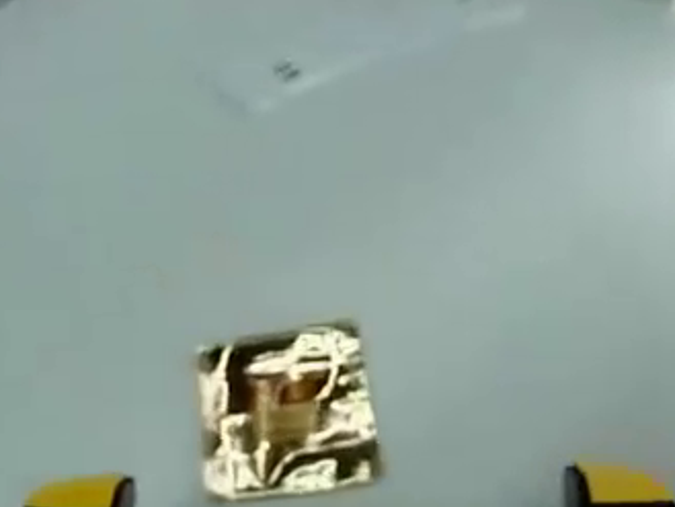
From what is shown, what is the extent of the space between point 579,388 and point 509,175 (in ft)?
0.384

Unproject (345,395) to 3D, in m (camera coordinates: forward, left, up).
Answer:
(0.156, -0.003, -0.052)

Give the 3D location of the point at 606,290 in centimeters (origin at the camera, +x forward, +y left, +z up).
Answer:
(18.0, -12.8, -1.6)

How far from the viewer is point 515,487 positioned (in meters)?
0.134

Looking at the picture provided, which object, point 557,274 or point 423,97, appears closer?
point 557,274

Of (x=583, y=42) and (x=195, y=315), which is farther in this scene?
(x=583, y=42)

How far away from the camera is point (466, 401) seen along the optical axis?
0.154m

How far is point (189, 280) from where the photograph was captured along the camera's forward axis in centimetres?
18.5

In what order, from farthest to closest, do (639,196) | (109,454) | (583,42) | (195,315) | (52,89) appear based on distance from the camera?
(583,42), (52,89), (639,196), (195,315), (109,454)

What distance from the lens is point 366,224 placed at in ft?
0.657

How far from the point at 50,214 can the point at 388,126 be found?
0.654 feet

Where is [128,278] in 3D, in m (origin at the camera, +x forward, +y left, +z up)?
(0.185, 0.097, -0.010)

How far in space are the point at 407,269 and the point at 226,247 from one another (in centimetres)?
8.1

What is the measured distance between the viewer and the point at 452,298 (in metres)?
0.178

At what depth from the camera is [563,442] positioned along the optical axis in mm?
142

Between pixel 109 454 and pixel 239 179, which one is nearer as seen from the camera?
pixel 109 454

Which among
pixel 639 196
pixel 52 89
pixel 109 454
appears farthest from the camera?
pixel 52 89

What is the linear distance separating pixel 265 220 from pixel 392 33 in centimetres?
19.8

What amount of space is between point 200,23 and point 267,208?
22.6cm

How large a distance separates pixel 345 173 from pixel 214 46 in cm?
17.1

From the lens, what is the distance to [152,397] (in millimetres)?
155

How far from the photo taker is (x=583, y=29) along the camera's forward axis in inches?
13.35

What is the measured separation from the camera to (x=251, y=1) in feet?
1.129
